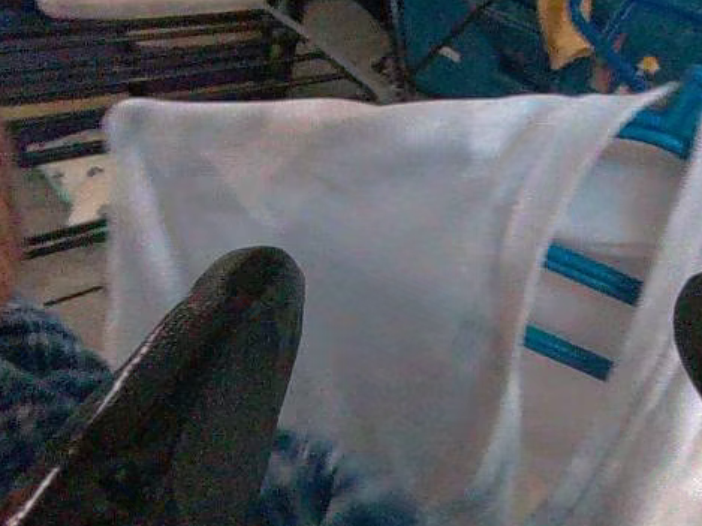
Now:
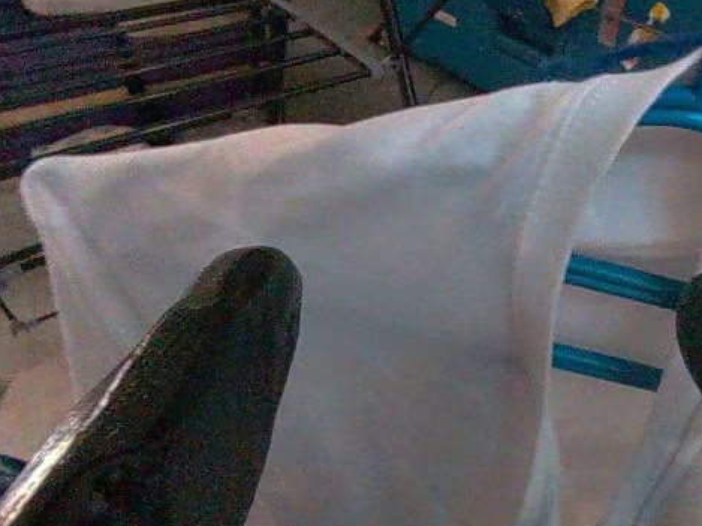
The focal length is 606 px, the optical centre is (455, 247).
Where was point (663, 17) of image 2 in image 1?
[653, 69]
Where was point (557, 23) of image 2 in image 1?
[554, 66]
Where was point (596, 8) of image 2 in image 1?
[592, 56]
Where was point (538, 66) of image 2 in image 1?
hidden
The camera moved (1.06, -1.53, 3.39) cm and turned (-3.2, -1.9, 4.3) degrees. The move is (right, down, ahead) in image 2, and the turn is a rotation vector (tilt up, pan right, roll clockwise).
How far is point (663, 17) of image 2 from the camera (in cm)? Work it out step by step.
Match in image 1: (653, 69)
Lens distortion: small
With the camera's turn undone = (653, 69) rotated by (3.2, 1.9, -4.3) degrees = (664, 14)
Parallax in y = 14 − 17 = -3 px, too small to triangulate
Estimated depth ≈ 60.6 cm
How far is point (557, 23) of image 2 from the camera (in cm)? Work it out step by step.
Match in image 1: (554, 66)
Lens distortion: small
With the camera's turn undone = (554, 66) rotated by (3.2, 1.9, -4.3) degrees = (561, 19)
Parallax in x = 561 − 557 = 4 px, too small to triangulate
Estimated depth ≈ 68.7 cm
